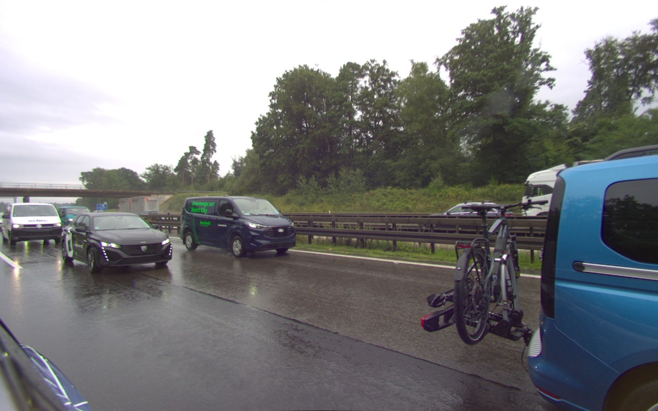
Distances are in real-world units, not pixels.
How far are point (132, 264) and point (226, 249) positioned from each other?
119 inches

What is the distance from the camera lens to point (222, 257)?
11103 millimetres

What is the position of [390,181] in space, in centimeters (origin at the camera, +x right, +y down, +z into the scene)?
(1043, -348, 5359)

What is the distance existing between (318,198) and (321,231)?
3828 cm

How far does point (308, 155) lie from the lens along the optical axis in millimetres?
59662

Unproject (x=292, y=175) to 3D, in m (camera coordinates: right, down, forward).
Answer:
(-5.99, -5.41, 64.88)

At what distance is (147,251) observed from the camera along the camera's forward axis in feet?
28.2

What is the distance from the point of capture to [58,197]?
7569 centimetres

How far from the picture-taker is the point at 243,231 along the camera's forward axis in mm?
10630

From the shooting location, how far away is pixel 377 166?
185 ft

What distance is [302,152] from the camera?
58095 millimetres

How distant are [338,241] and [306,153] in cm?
4512

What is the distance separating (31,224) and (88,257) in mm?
10292

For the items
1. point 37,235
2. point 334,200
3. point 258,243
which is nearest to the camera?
point 258,243

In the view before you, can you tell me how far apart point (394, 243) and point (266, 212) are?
470 cm

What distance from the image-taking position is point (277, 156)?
6379cm

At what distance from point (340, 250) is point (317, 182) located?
48083mm

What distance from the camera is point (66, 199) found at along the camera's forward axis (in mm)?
79296

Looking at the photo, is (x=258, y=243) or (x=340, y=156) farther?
(x=340, y=156)

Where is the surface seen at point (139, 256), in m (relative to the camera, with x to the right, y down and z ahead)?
(-4.55, 1.25, 8.45)

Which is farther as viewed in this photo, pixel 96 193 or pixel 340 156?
pixel 96 193

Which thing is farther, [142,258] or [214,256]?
[214,256]

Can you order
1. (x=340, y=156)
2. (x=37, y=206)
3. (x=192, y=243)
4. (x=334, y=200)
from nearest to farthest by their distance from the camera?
(x=192, y=243), (x=37, y=206), (x=334, y=200), (x=340, y=156)
